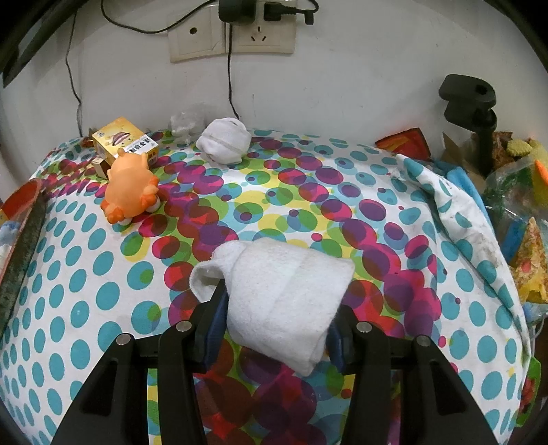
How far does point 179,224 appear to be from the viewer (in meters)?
0.175

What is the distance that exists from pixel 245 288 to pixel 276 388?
0.064 m

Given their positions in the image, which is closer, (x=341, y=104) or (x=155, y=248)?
(x=155, y=248)

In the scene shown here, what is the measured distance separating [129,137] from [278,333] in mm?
304

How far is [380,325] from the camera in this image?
0.376 ft

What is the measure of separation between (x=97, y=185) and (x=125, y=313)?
0.234 m

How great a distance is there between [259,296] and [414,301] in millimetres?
109

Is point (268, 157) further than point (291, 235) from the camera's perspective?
Yes

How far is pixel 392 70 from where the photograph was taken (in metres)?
0.199

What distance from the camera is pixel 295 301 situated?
8.8cm

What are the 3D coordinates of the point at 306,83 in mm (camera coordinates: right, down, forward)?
(46, -196, 244)

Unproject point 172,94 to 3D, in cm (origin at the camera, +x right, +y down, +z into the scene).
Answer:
(-17.1, -22.0, 27.5)

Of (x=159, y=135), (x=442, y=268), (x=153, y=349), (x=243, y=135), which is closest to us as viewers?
(x=153, y=349)

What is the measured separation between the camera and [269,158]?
0.812 feet

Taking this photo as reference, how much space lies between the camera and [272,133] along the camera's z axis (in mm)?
297

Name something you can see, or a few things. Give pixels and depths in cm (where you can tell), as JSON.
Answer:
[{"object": "polka-dot bench", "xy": [85, 274]}, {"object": "rolled white towel", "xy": [285, 295], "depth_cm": 9.0}, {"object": "orange toy", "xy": [132, 188], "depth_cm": 15.8}]

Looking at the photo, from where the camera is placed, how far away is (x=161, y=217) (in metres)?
0.182

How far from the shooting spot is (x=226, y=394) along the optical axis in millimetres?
86
